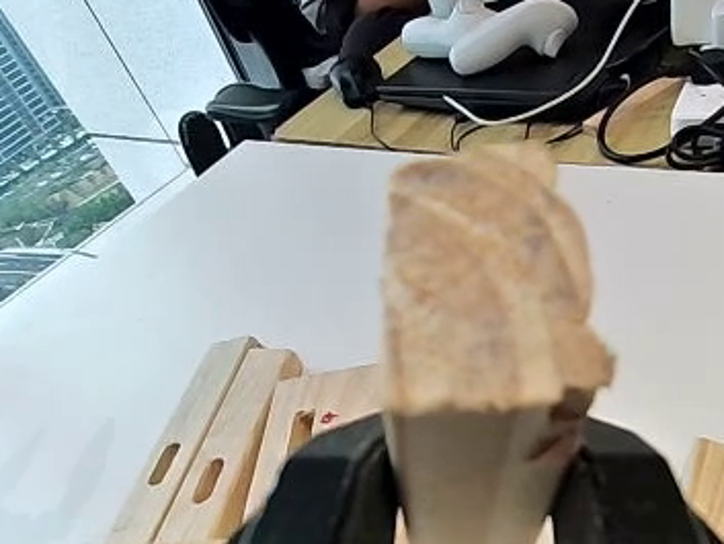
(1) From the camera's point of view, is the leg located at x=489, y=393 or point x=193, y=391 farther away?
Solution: point x=193, y=391
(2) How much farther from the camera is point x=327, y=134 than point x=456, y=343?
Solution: 70.1 cm
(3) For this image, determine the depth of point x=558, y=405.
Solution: 6.4 cm
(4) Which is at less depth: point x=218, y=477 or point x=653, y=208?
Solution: point x=218, y=477
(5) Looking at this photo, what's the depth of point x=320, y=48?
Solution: 138.6 cm
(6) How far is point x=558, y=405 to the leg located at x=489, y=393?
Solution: 0.8 cm
